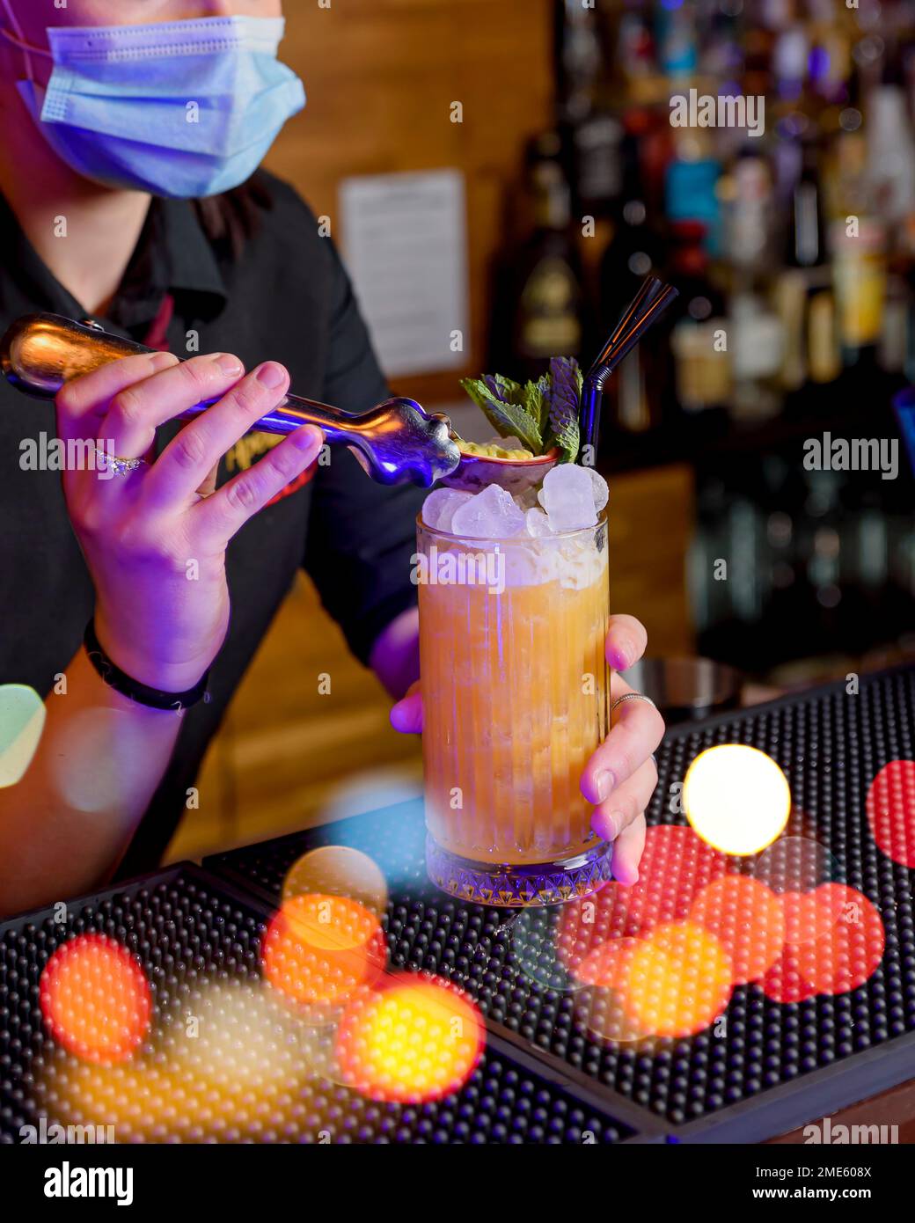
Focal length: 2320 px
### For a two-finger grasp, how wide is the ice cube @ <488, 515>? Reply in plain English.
Best guess: 3 centimeters.

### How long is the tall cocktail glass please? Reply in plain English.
close to 14 centimeters

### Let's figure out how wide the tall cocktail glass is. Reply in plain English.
Somewhere near 7 centimeters.

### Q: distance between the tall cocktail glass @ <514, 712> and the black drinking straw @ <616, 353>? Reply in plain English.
It's about 14 centimeters.

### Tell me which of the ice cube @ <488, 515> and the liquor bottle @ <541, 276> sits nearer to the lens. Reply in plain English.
Looks like the ice cube.

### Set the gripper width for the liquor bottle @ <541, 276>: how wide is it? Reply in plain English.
That'd be about 7 centimeters.

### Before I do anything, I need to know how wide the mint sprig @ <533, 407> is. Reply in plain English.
Around 5 centimeters across.

